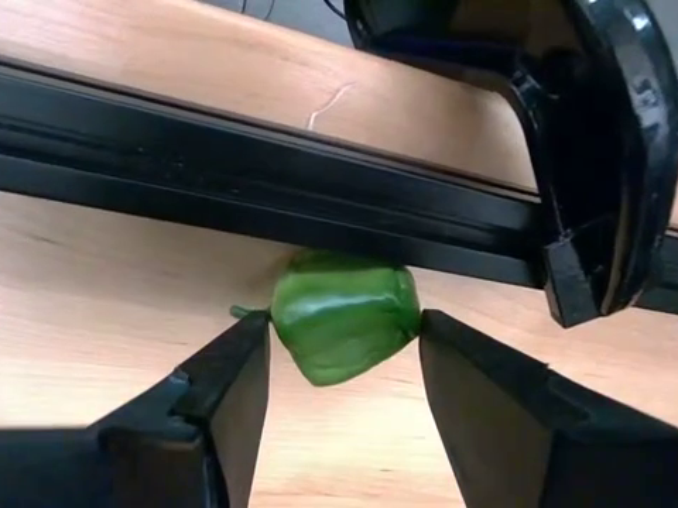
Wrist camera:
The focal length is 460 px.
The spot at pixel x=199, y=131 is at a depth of 8.1 cm.
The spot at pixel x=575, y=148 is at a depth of 9.0 cm.
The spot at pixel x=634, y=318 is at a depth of 15.0 cm.
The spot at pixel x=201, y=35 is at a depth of 8.8 cm.
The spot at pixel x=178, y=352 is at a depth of 11.9 cm.
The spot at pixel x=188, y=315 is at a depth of 11.4 cm.
